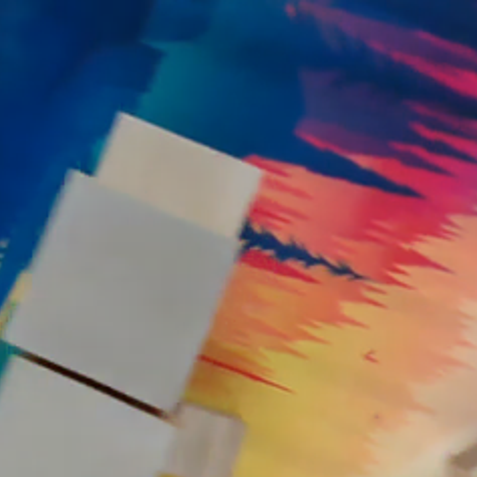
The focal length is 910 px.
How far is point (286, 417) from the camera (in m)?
0.409
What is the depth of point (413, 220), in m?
0.403
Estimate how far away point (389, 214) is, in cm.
40.3
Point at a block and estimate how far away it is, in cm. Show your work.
Location: (133, 268)
Edges: (36, 256), (206, 329)
Size in the image = sqrt((206 - 36)^2 + (329 - 256)^2) = 185 px
Actual size: about 5.9 cm
Distance from the camera = focal length * actual size / size in the image = 910 * 5.9 / 185 = 29.0 cm
